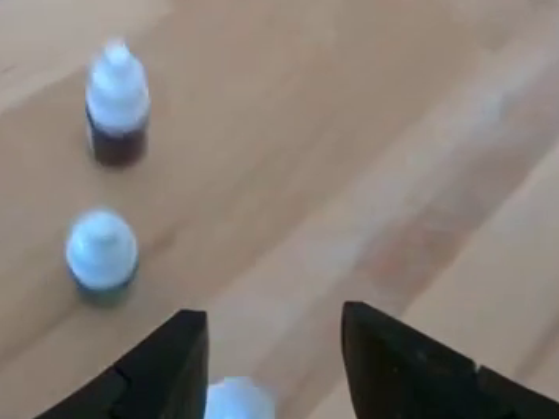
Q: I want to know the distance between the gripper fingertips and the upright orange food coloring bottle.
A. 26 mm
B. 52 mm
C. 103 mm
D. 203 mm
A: B
